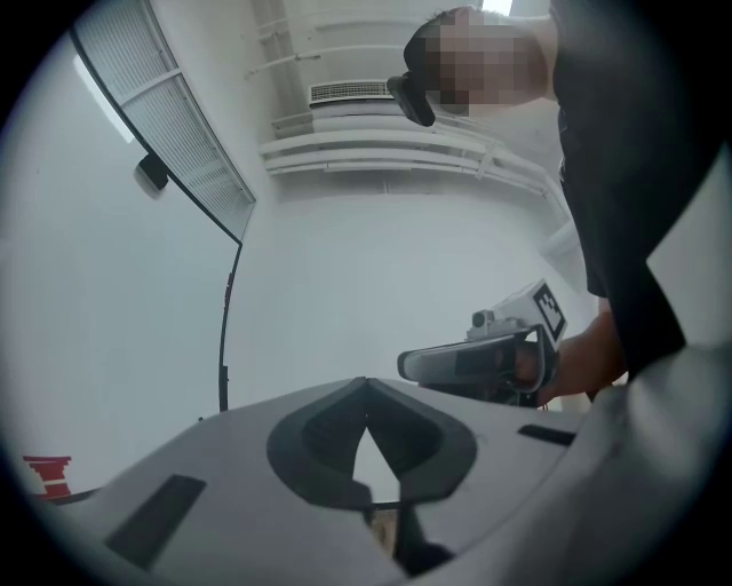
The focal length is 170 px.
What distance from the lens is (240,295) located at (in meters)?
1.129

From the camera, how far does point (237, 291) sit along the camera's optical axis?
3.571 ft

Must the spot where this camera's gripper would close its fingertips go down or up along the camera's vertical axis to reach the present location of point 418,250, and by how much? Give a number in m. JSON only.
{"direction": "up", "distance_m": 0.426}

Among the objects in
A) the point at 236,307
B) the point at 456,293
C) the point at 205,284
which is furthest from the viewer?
the point at 456,293

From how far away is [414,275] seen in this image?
1335 millimetres

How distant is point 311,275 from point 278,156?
1.263m

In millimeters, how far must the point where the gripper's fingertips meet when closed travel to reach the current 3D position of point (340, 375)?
1138

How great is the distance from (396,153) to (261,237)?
1454 mm

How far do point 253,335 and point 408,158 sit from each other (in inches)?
81.06

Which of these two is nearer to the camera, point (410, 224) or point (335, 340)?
point (335, 340)

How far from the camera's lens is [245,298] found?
1.180m

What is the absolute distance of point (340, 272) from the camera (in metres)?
1.353

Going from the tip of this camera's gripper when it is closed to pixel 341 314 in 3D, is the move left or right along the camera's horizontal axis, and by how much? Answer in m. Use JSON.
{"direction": "left", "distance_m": 0.190}

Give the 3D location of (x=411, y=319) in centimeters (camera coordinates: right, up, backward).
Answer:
(32.7, -19.0, -122.2)

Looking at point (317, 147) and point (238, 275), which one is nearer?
point (238, 275)

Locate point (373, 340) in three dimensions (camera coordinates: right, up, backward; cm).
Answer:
(5.0, -32.8, -118.2)

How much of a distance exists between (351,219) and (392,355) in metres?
1.231

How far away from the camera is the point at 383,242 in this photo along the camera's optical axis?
56.61 inches

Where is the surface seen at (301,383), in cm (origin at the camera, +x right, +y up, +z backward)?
(-45.6, -63.6, -109.2)

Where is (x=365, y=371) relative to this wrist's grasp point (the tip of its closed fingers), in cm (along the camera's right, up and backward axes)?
(-1.3, -47.7, -100.7)

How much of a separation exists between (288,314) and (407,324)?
2.946 ft

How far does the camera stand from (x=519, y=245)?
1430mm

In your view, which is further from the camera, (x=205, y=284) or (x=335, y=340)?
(x=335, y=340)

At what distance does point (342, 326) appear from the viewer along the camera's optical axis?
1.218 meters

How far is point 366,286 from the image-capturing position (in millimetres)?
1310

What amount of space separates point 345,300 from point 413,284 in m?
0.534

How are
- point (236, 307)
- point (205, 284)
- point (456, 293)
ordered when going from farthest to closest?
point (456, 293)
point (236, 307)
point (205, 284)
